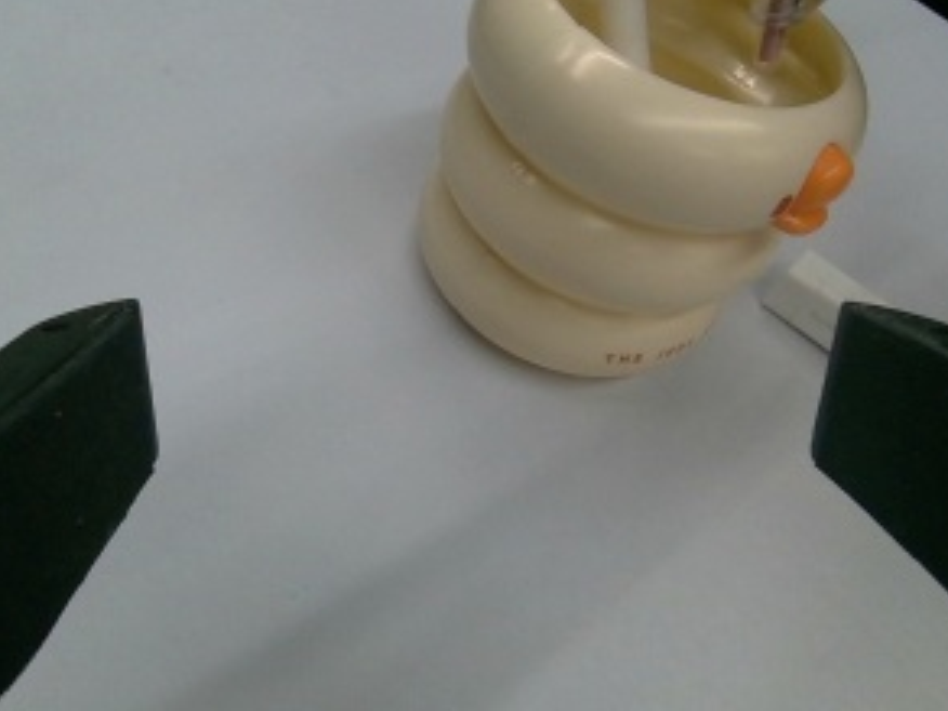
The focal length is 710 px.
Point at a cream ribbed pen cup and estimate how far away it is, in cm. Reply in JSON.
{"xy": [628, 180], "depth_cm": 15.5}
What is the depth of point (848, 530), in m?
0.211
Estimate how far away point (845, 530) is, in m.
0.210
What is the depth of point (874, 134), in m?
0.350
